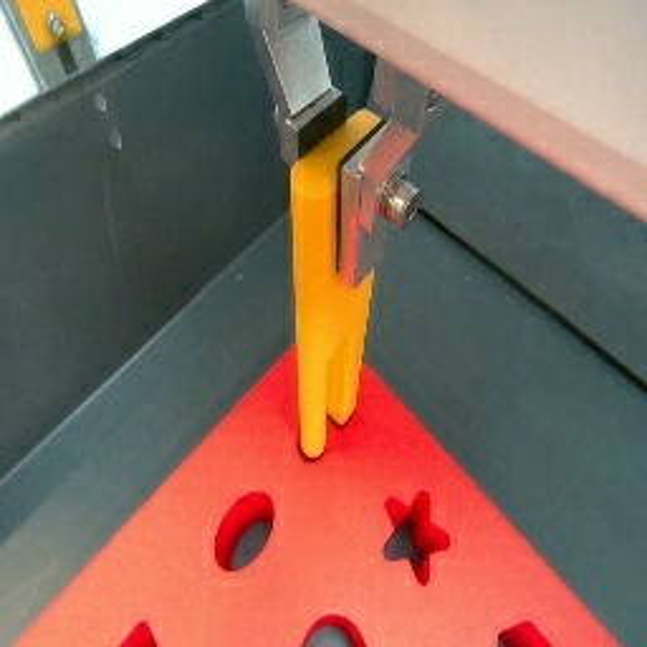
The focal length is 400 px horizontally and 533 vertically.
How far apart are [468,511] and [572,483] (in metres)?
0.112

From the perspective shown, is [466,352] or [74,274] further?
[466,352]

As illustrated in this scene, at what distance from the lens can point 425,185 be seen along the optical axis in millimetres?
387

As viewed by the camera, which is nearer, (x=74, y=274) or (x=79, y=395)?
(x=74, y=274)

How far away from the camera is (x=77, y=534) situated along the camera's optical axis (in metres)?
0.262

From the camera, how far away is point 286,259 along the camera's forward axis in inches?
14.54

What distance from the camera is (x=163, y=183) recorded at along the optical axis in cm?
29.8

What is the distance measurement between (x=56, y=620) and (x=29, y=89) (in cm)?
24.8

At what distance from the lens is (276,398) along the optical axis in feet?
0.830

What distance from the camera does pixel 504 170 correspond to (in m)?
0.346

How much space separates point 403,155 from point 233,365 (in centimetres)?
23.5

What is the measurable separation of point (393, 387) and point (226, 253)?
0.567 feet

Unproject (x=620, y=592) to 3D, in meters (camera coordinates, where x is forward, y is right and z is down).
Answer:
(0.250, 0.194, 0.129)

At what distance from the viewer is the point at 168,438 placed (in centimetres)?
29.2

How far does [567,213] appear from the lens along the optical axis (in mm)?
324

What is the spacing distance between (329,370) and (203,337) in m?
0.159

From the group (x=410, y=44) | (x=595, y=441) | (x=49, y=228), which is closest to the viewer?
(x=410, y=44)

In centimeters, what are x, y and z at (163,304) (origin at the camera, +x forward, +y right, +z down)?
(32.8, -12.8, -1.2)

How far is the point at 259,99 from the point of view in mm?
332

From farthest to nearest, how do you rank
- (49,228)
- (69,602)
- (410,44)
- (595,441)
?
(595,441) → (49,228) → (69,602) → (410,44)

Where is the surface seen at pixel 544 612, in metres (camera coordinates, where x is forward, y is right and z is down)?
(0.201, 0.118, 0.112)

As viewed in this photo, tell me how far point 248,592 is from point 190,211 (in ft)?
0.723

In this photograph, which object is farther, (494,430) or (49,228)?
(494,430)
